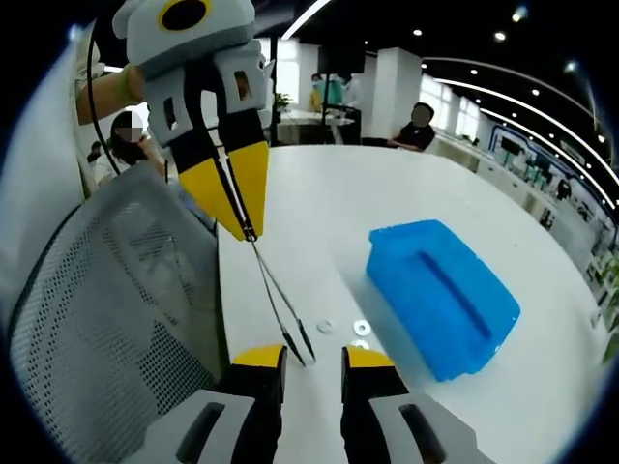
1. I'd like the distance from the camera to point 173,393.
About 11.4 cm
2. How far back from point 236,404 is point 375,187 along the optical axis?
About 37.4 cm
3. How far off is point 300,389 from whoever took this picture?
About 13.2 cm
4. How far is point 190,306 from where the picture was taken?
About 18.5 cm
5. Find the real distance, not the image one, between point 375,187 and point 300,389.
About 40.8 cm
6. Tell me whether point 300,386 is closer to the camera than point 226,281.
Yes
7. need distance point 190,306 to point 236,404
About 17.4 cm
